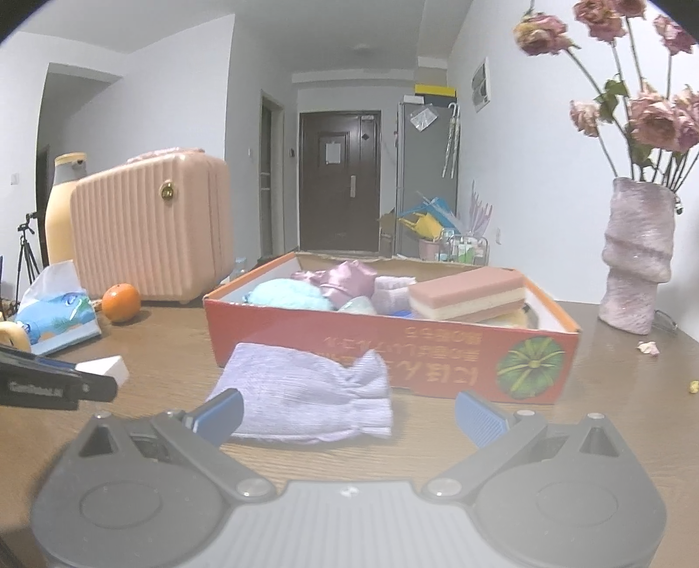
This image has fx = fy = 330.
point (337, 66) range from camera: 134.9 inches
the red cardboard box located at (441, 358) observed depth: 9.6 inches
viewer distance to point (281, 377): 8.4 inches
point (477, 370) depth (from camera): 9.5 inches
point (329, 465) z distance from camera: 7.5 inches
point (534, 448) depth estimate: 3.0 inches
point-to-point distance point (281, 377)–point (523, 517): 7.4 inches
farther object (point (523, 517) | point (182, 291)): point (182, 291)
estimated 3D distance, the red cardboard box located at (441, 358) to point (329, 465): 4.6 inches
